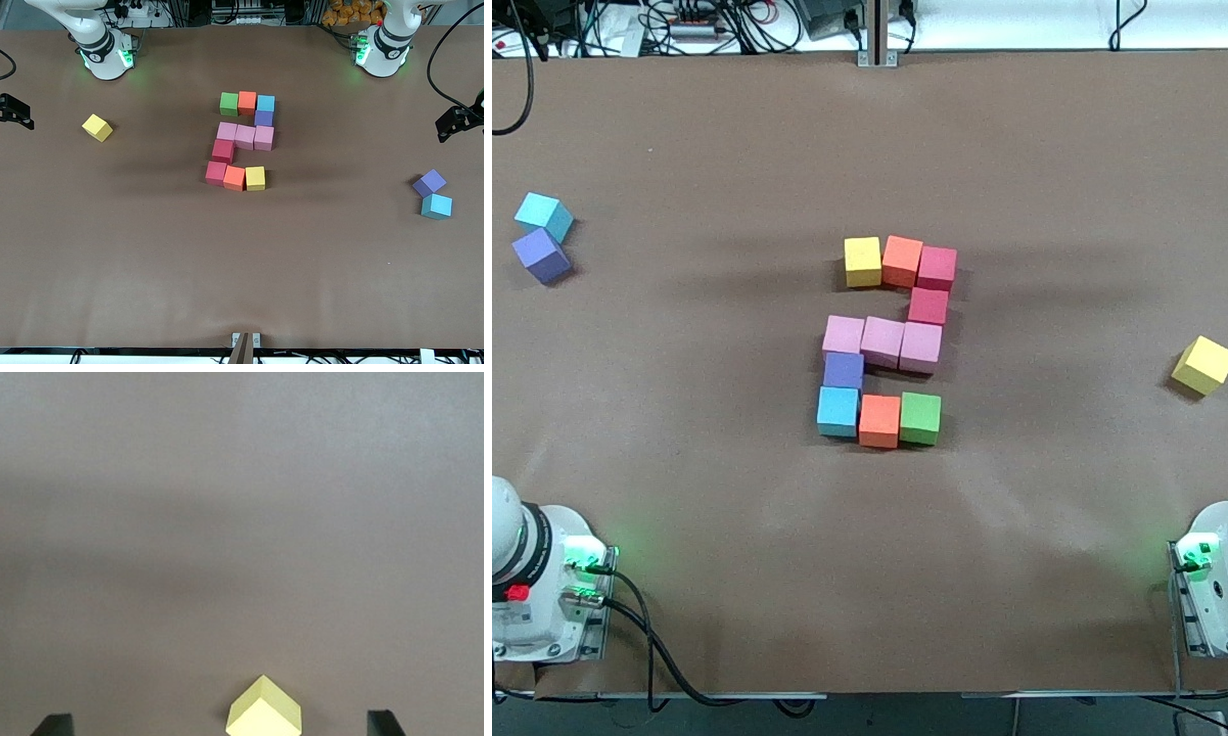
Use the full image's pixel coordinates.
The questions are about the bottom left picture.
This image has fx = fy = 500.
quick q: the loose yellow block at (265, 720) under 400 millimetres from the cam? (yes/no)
No

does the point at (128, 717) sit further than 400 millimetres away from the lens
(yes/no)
Yes

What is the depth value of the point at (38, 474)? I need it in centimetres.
58.2 centimetres

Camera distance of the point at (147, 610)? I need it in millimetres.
608 millimetres

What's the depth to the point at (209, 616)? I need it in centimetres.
60.2 centimetres

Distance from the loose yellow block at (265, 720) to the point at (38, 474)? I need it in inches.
15.1 inches

